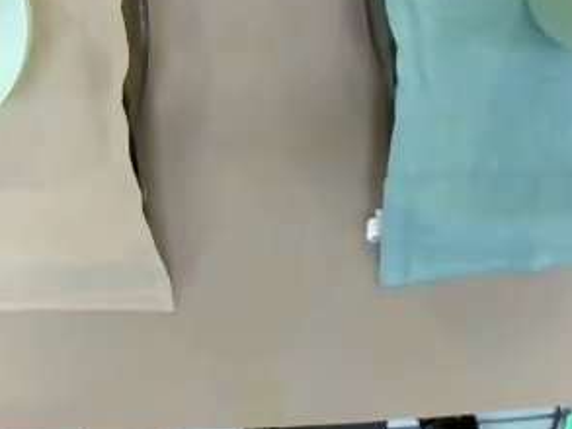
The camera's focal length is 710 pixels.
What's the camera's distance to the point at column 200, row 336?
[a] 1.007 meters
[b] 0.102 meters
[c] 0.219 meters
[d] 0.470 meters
d
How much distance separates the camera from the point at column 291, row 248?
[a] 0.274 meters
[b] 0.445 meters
b
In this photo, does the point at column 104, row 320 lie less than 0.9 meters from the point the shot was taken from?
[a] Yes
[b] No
a
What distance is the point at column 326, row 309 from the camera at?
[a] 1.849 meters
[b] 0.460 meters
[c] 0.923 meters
b
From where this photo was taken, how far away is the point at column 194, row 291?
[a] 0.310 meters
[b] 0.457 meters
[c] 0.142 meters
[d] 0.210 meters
b
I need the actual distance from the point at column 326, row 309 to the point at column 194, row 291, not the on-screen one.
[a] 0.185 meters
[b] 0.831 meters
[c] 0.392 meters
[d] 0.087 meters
d
